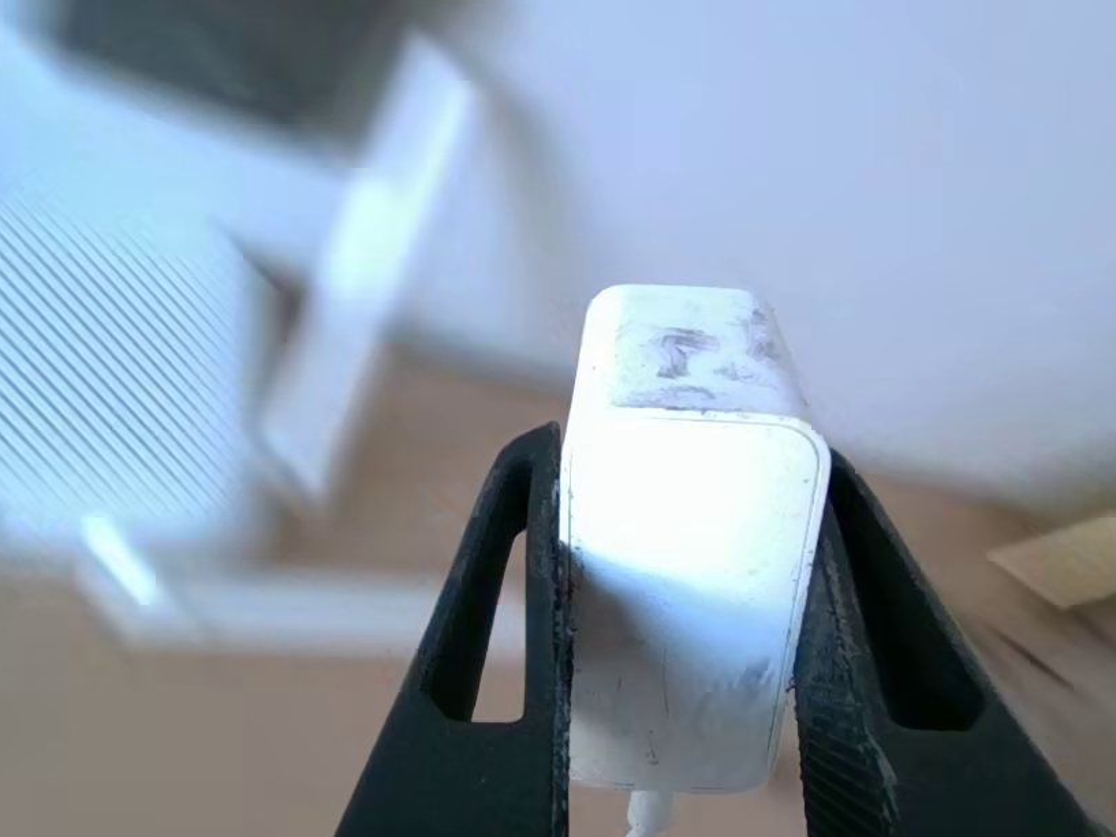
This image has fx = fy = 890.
Question: In the real world, how wide is the adapter at <686, 540>? Report lengths in millimeters. Answer in JSON.
Answer: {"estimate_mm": 28}

Question: Length of the adapter at <686, 540>? Report lengths in millimeters. Answer in JSON.
Answer: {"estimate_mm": 70}

Question: the depth at the adapter at <686, 540>? Report lengths in millimeters. Answer in JSON.
Answer: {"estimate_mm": 101}

